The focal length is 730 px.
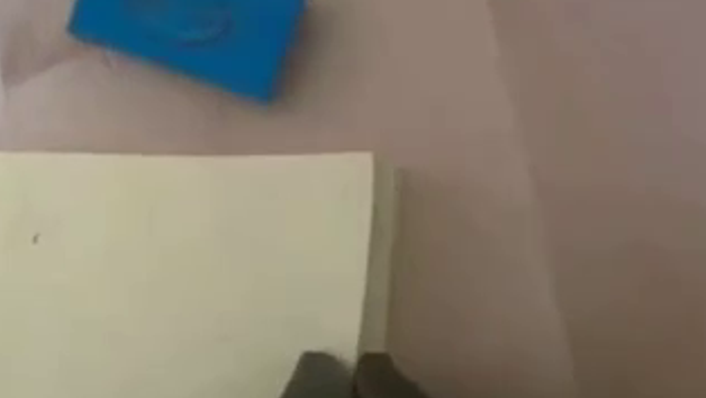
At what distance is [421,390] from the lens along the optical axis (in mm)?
99

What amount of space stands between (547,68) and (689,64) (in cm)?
1.6

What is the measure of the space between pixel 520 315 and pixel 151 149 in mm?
58

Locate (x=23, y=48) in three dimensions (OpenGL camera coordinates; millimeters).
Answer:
(-56, 26, -123)

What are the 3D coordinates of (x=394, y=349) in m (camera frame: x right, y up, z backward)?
(0.006, -0.021, -0.100)

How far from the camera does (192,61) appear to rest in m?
0.11

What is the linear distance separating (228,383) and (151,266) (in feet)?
0.07

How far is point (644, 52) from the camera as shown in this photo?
94mm

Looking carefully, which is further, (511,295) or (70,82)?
(70,82)

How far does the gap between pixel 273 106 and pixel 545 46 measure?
0.121 ft

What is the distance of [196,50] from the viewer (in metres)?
0.11

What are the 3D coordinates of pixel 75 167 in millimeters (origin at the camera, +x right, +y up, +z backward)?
(-43, 5, -111)

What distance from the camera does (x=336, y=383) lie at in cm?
9.5

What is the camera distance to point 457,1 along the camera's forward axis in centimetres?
10.1

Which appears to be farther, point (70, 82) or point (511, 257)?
point (70, 82)

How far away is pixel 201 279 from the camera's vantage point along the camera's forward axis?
0.10 m

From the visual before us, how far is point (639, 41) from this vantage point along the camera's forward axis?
94 millimetres

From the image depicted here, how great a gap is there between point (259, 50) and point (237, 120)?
1.0 cm

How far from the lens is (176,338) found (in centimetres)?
10.5
